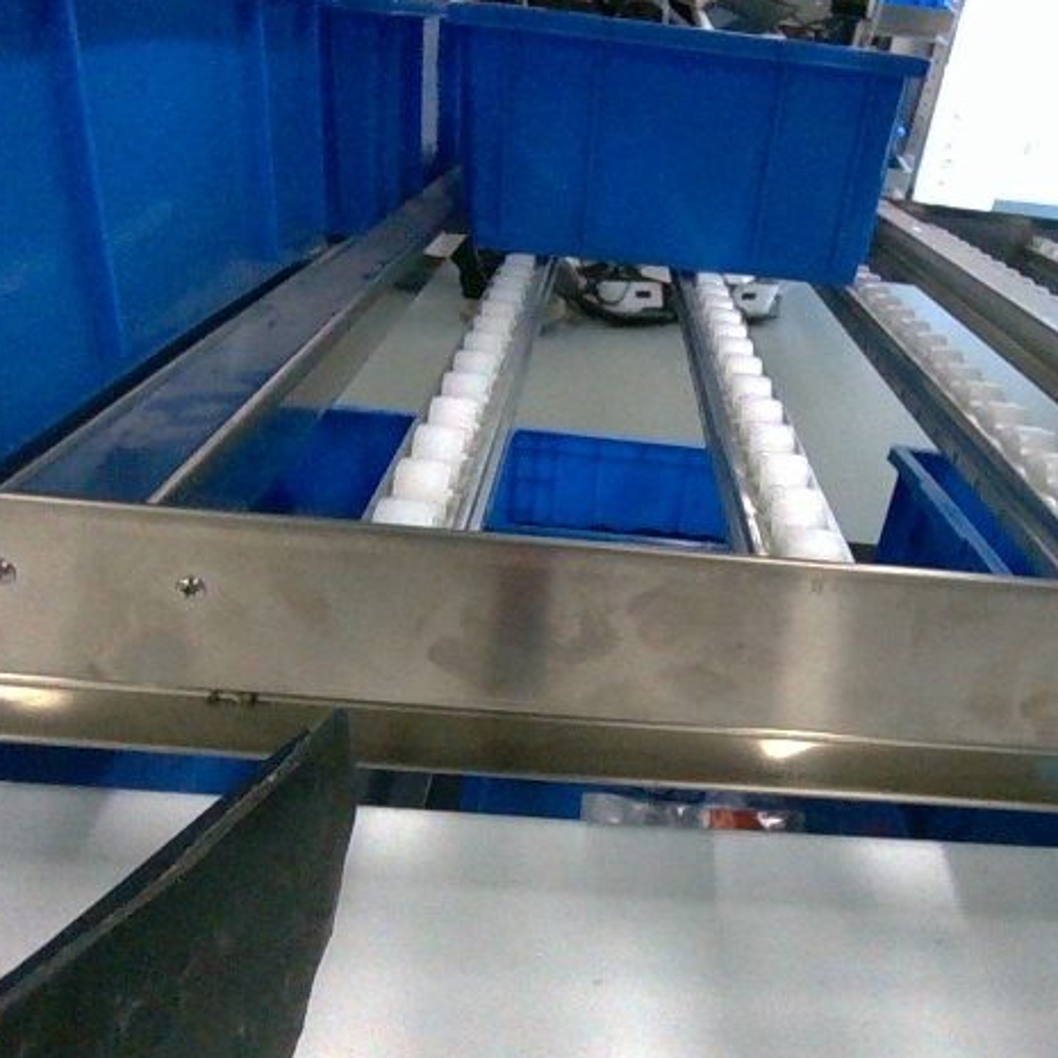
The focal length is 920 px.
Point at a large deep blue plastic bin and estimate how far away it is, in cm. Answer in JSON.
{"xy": [626, 139], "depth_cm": 68.7}
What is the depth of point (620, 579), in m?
0.273
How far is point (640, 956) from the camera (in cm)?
35.6
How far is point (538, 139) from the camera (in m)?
0.685
